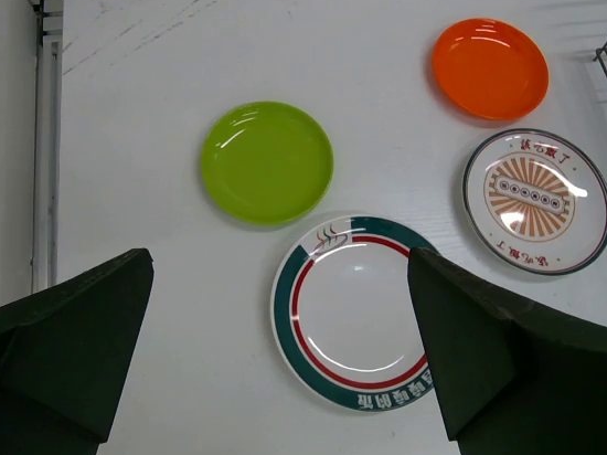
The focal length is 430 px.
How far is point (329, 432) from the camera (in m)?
0.425
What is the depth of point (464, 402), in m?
0.103
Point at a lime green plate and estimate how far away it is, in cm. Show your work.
Location: (266, 160)
Edge pixels: (200, 163), (332, 163)
Size in the image = 332 - 200 = 132 px
Actual size: about 15.1 cm
Distance = focal length * actual size / size in the image = 430 * 15.1 / 132 = 49.2 cm
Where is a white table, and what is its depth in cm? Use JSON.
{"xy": [158, 72], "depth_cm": 53.5}
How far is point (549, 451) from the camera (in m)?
0.072
